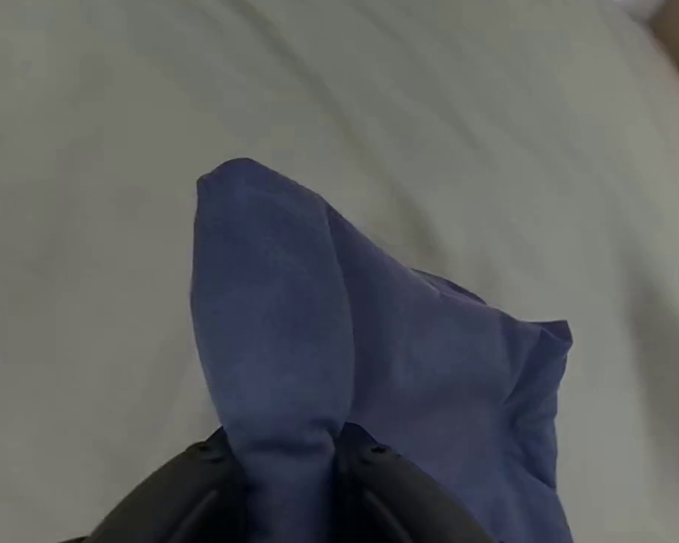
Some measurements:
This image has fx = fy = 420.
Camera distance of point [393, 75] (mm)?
Around 327mm.

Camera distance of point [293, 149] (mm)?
Around 262mm.

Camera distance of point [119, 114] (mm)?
Around 234mm.

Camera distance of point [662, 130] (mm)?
Around 500mm.

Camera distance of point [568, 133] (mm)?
Around 382mm.

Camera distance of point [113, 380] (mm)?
Around 177mm.

